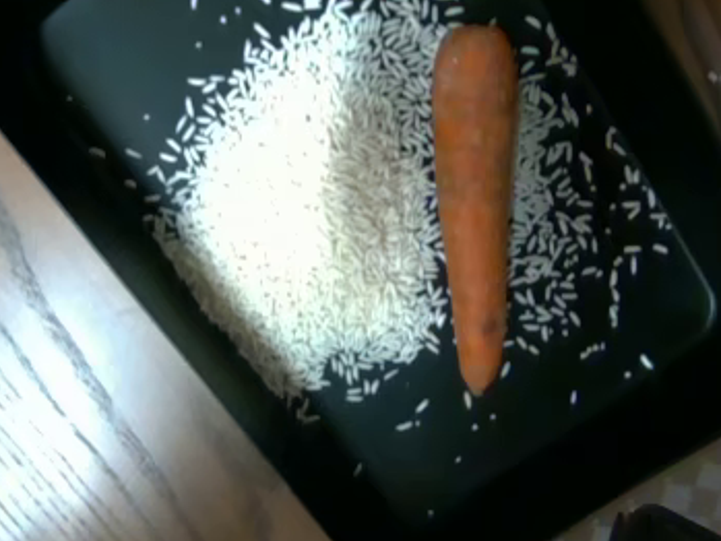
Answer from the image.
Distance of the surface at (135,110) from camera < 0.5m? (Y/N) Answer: Y.
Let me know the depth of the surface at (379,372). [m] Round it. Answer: 0.27m.
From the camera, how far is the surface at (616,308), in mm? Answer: 278mm.
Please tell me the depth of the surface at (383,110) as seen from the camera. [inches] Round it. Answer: 10in.
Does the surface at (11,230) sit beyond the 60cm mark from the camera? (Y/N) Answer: N.
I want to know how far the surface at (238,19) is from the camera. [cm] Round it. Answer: 24cm.
